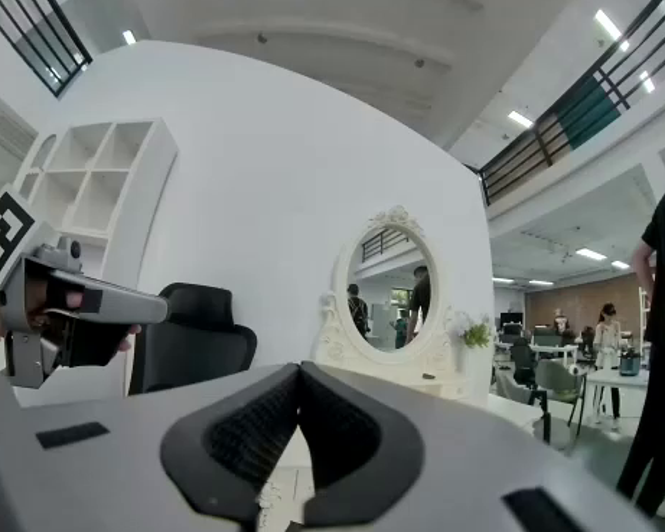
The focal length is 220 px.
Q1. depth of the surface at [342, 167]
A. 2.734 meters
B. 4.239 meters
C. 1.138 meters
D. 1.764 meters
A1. C

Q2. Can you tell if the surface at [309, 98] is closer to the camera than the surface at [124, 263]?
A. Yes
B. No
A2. B

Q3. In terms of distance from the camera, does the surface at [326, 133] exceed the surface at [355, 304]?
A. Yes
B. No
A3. A

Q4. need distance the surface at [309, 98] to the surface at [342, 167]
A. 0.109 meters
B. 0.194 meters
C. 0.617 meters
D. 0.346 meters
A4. C

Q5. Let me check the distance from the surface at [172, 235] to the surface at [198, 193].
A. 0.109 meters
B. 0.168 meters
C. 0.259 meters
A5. C

